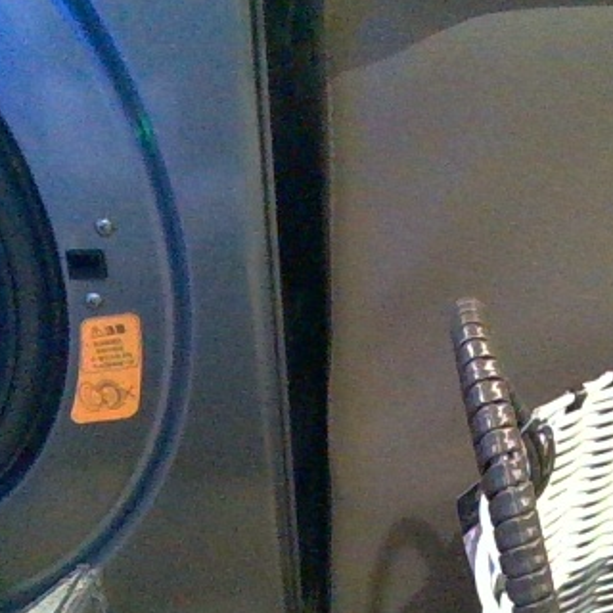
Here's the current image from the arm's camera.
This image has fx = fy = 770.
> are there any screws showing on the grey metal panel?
yes, there are a couple of screws showing on it.
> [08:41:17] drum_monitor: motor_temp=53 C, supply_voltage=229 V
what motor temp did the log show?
the log showed a motor temp of 53 c.
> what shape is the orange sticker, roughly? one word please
rectangular
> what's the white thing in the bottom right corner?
it's a white woven basket.
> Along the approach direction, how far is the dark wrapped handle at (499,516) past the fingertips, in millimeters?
81mm
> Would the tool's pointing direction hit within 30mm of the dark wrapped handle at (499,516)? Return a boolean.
False
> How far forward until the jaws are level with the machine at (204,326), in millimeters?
273mm
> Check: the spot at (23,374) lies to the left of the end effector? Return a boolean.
True
